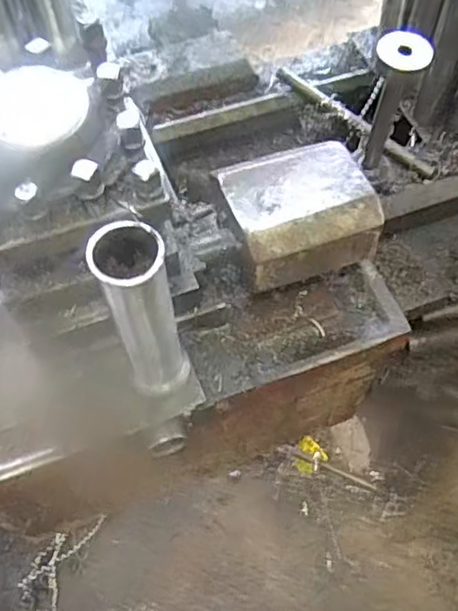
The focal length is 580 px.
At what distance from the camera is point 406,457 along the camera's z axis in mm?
1365

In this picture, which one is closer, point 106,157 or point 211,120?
point 106,157

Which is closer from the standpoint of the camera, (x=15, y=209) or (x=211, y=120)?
(x=15, y=209)

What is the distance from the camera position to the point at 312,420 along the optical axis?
745 millimetres

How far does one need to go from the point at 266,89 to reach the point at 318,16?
1.607 metres

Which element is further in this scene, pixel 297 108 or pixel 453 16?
pixel 297 108

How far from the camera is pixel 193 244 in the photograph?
1.866 feet

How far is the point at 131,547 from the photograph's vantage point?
1.299 meters

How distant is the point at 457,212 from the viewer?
778 mm

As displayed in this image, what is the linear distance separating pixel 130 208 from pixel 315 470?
41.89 inches

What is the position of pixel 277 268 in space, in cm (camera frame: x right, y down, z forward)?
(4.5, -3.3, 55.1)

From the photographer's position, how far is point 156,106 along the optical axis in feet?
2.594

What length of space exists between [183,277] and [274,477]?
3.081 feet

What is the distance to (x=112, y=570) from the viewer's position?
4.178 feet

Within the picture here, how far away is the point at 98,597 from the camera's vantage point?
1.243 metres

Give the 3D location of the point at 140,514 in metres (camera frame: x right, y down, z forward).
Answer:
(-0.207, 0.488, 1.326)

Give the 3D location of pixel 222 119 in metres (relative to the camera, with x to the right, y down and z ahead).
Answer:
(-0.008, -0.240, 0.803)

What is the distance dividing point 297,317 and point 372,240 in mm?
107

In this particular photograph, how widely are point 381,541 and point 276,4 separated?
74.74 inches

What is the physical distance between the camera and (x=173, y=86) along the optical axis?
0.795 m

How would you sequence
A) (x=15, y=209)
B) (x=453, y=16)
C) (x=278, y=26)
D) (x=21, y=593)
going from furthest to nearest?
(x=278, y=26) > (x=21, y=593) > (x=453, y=16) > (x=15, y=209)

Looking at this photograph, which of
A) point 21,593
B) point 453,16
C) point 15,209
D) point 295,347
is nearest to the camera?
point 15,209

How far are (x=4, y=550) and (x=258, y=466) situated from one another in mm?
601
